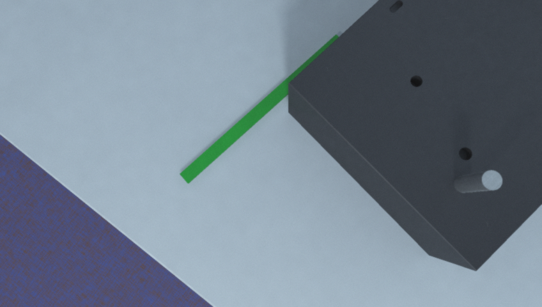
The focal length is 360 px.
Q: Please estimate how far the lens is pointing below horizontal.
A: 81 degrees.
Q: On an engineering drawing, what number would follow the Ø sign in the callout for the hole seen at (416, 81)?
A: 0.7 centimeters.
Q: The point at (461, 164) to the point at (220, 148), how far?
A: 17.0 centimeters.
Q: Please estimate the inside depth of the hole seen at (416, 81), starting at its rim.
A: 1.2 centimeters.
